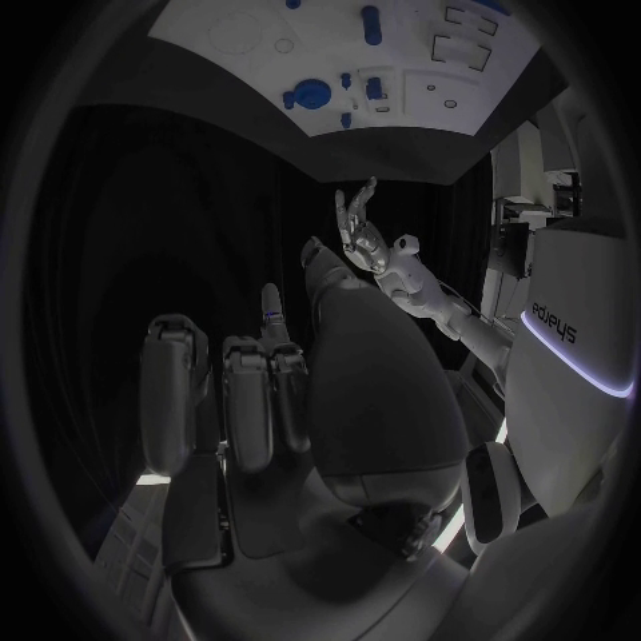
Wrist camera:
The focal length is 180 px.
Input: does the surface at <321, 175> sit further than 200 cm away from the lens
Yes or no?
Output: No
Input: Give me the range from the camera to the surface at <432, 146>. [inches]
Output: 12.6 in from the camera.
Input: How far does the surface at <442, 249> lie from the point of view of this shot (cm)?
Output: Somewhere near 115.2 cm.
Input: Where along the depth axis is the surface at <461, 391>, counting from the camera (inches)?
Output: The depth is 87.9 in.
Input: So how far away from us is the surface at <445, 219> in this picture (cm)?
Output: That's 109.7 cm.
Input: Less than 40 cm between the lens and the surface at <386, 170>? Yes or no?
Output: No
